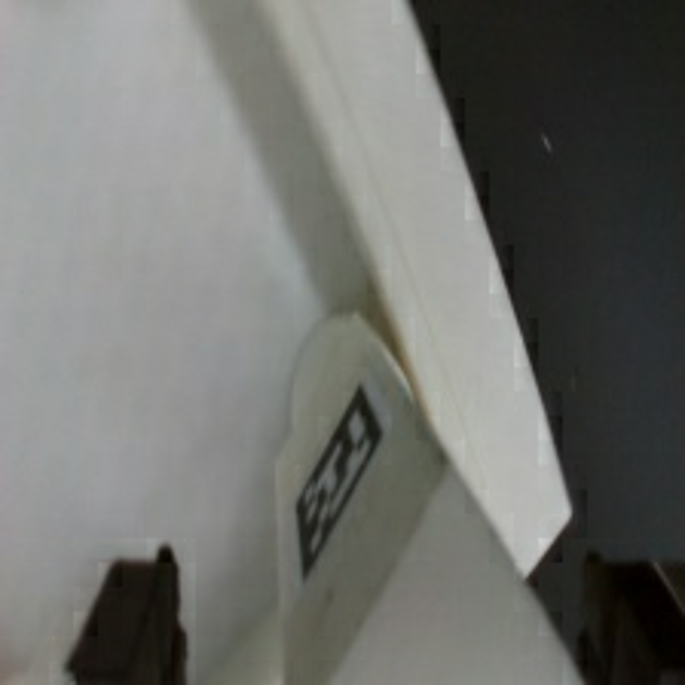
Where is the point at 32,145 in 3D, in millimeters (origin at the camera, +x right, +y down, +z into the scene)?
(-85, -29, 130)

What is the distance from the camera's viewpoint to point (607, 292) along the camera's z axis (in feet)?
0.535

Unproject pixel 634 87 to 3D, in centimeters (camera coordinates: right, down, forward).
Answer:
(9.4, -4.6, 15.8)

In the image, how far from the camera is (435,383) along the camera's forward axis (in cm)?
12.7

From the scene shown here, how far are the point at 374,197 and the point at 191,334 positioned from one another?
0.060 m

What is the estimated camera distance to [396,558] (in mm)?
63

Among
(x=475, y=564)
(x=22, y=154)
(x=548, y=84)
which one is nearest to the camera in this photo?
(x=475, y=564)

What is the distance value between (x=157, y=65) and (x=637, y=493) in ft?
0.578

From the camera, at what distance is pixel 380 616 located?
0.205 feet

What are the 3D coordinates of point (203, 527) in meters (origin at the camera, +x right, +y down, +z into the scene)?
(-0.044, 0.033, 0.148)

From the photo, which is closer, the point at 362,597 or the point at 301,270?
the point at 362,597

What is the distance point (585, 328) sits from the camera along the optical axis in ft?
0.535

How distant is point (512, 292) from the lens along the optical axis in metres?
0.157

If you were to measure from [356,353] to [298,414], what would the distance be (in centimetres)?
3.7

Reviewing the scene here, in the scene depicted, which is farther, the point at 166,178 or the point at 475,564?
the point at 166,178

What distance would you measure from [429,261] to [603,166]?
7.5 cm

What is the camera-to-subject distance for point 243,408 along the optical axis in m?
0.147

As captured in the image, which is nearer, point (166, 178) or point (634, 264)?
point (166, 178)

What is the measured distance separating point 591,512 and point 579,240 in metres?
0.054

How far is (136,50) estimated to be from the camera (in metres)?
0.133

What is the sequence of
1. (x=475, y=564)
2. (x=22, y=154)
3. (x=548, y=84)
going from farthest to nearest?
(x=548, y=84), (x=22, y=154), (x=475, y=564)

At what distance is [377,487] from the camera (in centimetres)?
7.6

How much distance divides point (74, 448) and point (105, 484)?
0.010 metres
